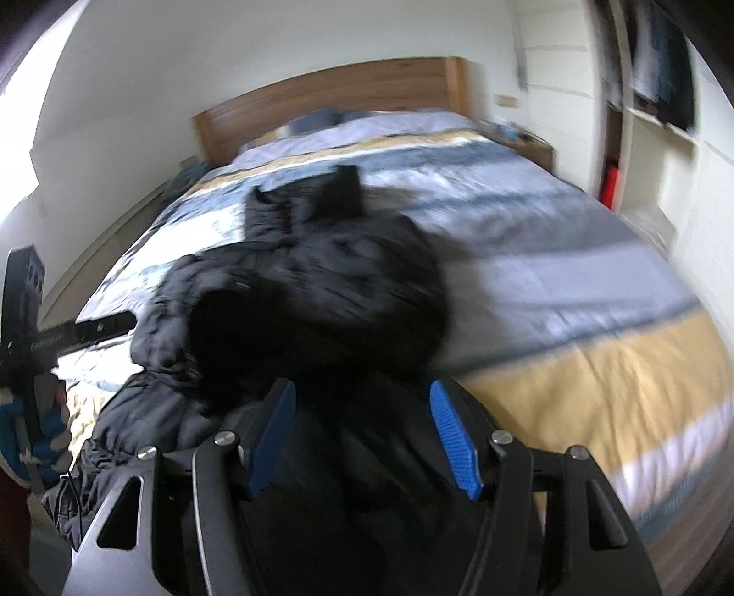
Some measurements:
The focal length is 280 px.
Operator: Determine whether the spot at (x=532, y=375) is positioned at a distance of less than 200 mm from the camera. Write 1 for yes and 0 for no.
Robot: 0
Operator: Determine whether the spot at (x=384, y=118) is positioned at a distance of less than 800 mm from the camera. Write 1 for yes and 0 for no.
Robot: 0
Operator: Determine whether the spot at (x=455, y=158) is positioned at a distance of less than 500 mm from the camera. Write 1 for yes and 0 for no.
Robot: 0
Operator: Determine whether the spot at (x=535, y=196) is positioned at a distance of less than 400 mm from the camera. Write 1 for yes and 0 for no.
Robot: 0
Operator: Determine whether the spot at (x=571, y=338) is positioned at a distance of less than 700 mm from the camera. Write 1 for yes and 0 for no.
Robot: 1
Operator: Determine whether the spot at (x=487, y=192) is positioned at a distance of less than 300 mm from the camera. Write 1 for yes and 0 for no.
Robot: 0
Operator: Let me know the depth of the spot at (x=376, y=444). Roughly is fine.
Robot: approx. 215 mm
